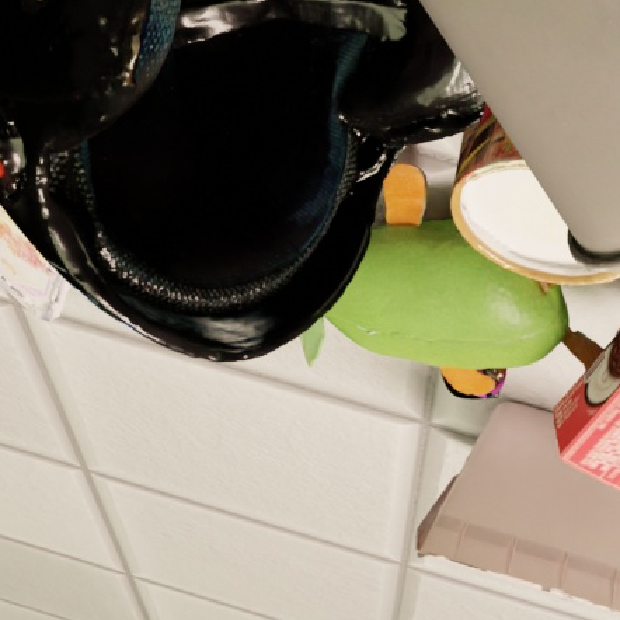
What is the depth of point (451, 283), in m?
0.838
